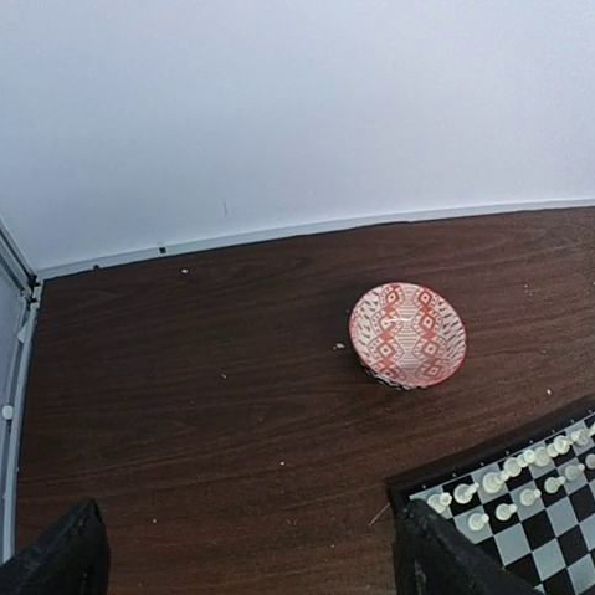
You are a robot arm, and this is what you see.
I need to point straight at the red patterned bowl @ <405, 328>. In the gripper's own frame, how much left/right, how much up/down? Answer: Right by 17 centimetres, then down by 11 centimetres
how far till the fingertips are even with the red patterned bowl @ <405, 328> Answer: 32 centimetres
